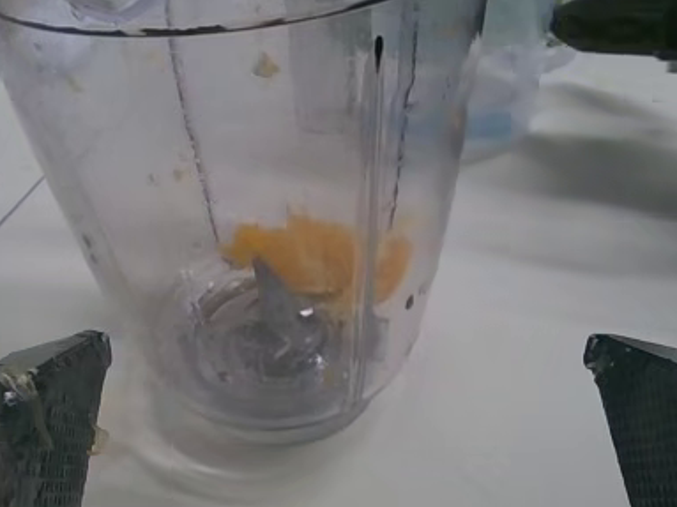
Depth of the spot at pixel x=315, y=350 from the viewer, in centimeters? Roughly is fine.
20 centimeters
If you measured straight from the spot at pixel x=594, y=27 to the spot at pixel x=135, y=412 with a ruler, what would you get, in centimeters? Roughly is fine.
28 centimeters
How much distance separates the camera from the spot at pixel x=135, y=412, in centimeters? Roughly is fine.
25 centimeters
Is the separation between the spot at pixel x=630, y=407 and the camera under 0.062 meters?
nope
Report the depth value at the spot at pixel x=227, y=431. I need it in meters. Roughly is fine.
0.24 meters
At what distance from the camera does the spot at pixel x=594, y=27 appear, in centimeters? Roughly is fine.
36 centimeters
